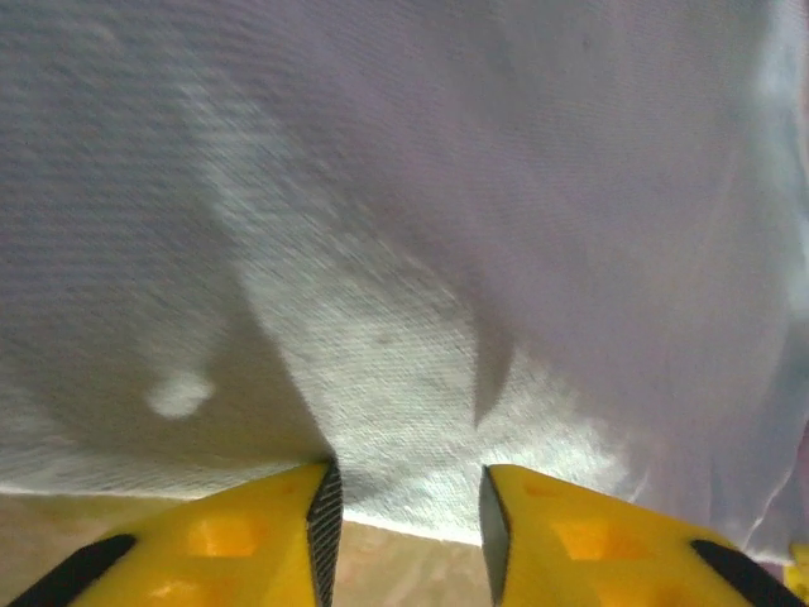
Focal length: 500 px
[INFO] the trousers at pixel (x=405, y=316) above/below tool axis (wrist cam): Up: 0.016 m.
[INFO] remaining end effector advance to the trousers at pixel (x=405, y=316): 0.027 m.
